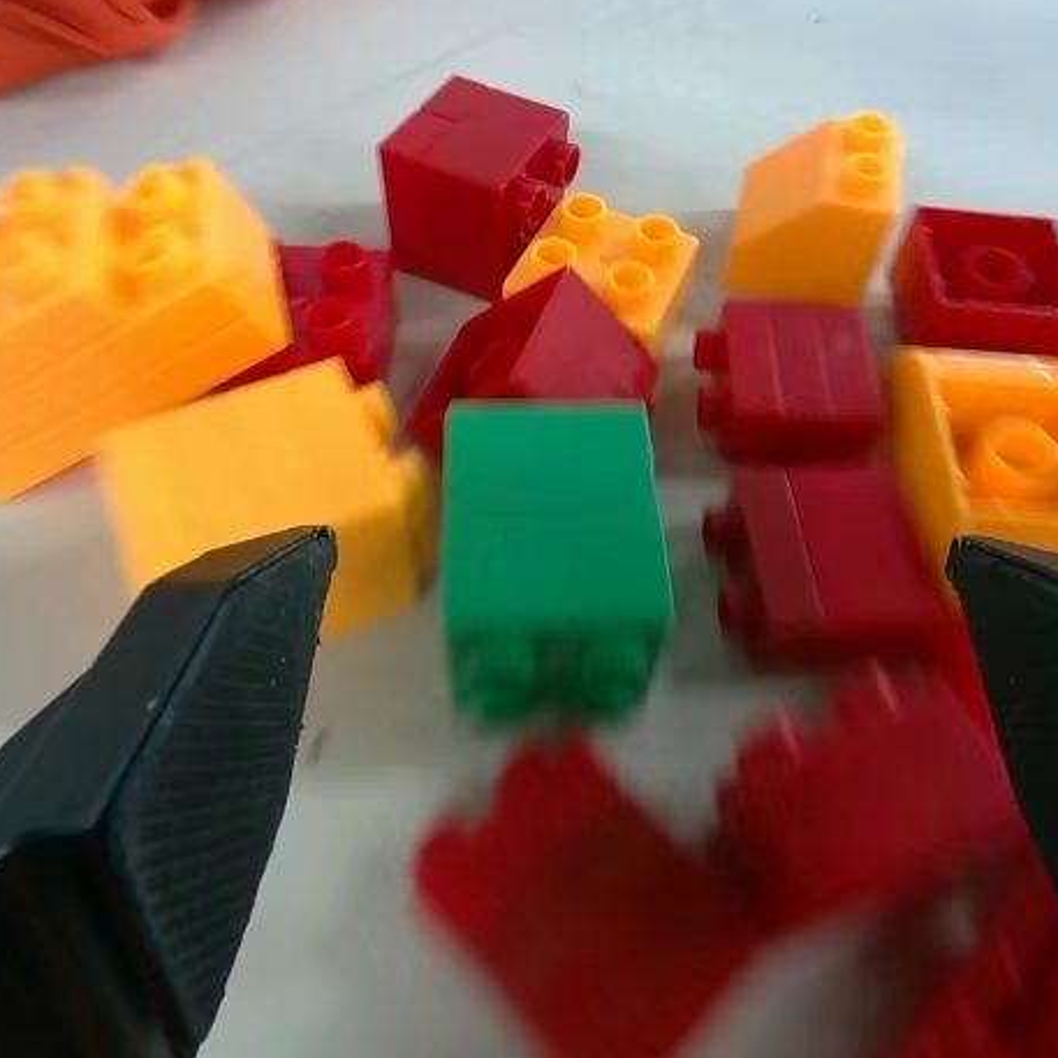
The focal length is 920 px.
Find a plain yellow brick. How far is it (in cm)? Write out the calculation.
Position in the image: (258, 487)
Endpoints: (123, 565), (424, 465)
Size in the image = √((424 - 123)² + (565 - 465)²) = 317 px
Physical size ≈ 4.5 cm
Depth = focal length · physical size / size in the image = 920 · 4.5 / 317 = 13.1 cm
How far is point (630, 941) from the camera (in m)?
0.11
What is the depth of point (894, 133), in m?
0.19
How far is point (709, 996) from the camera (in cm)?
10.6
